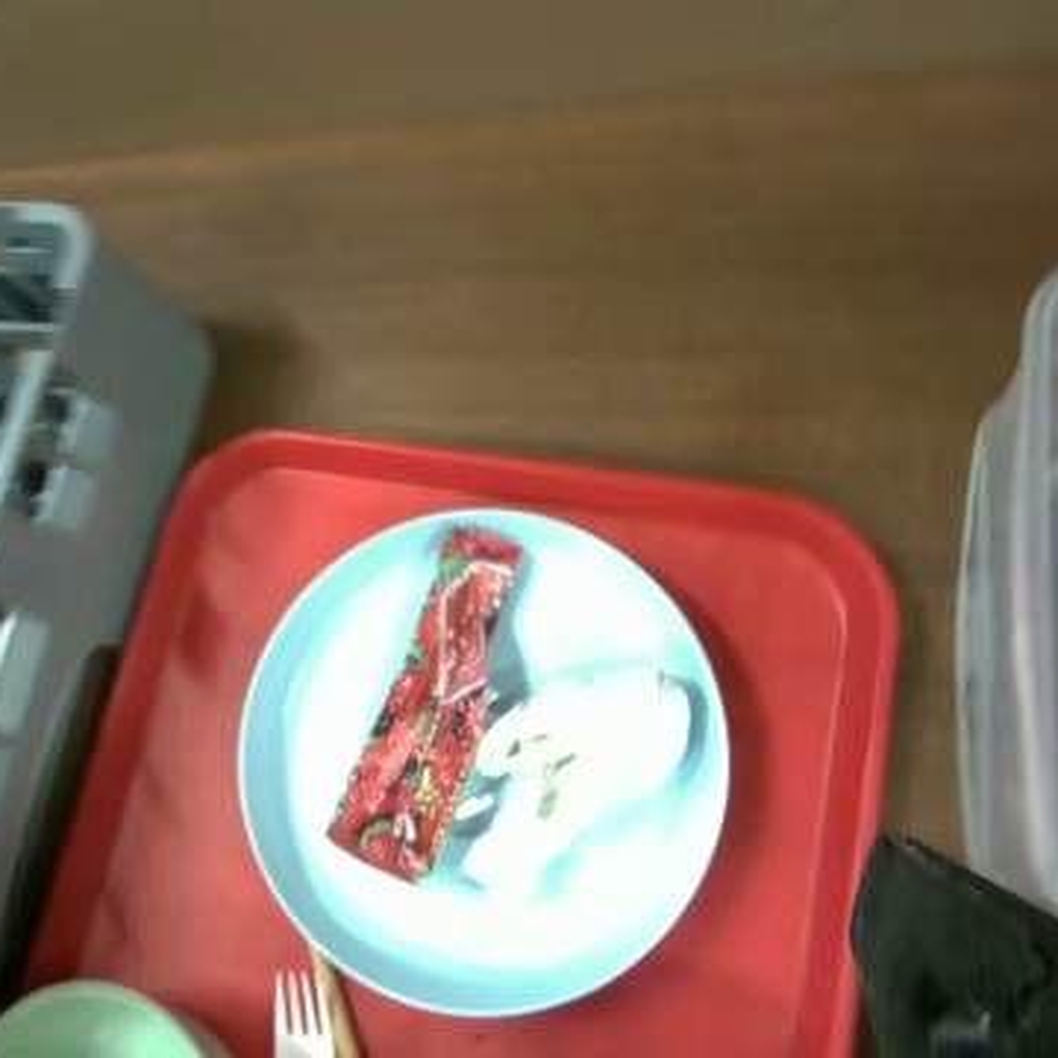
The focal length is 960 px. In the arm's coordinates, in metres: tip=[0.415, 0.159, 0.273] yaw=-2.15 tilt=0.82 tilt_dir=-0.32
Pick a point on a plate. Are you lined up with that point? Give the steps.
Plate: pixel (345, 853)
Spot straight below the gripper: (592, 880)
Gap right in the picture: about -0.091 m
Gap up in the picture: about 0.008 m
Picture right, in the arm's axes = (cos(yaw), sin(yaw)) = (cos(-2.15), sin(-2.15)) = (-0.547, -0.837)
Picture up, in the arm's axes = (-sin(yaw), cos(yaw)) = (0.837, -0.547)
Move = gap right * picture right + gap up * picture up = -0.091 * (-0.547, -0.837) + 0.008 * (0.837, -0.547) = (0.056, 0.072) m
Target = tip + move = (0.415, 0.159) + (0.056, 0.072) = (0.471, 0.231) m
Distance to move = sqrt(0.056^2 + 0.072^2) = 0.091 m
Lined up (within 0.02 m)? 0.091 >= 0.02, so no
